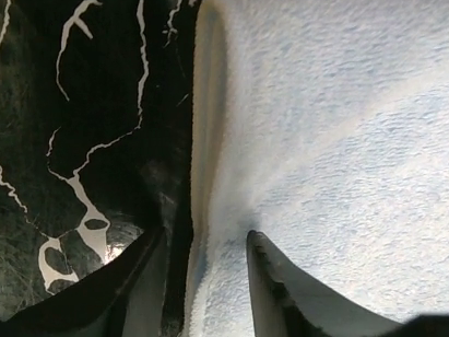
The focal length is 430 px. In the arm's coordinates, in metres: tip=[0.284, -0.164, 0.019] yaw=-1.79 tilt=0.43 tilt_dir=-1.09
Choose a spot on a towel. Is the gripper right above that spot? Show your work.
Towel: at (376, 114)
Spot straight below the gripper: (205, 242)
Offset right in the picture ≈ 0.054 m
Offset up in the picture ≈ 0.045 m
Picture right, in the arm's axes = (cos(yaw), sin(yaw)) = (cos(-1.79), sin(-1.79)) = (-0.217, -0.976)
Picture up, in the arm's axes = (-sin(yaw), cos(yaw)) = (0.976, -0.217)
Move = offset right × picture right + offset up × picture up = 0.054 × (-0.217, -0.976) + 0.045 × (0.976, -0.217) = (0.032, -0.062) m
Target = tip + move = (0.284, -0.164) + (0.032, -0.062) = (0.316, -0.226) m
Length of the move = √(0.032² + (-0.062)²) = 0.070 m
Lined up (within 0.02 m)? 0.070 ≥ 0.02, so no
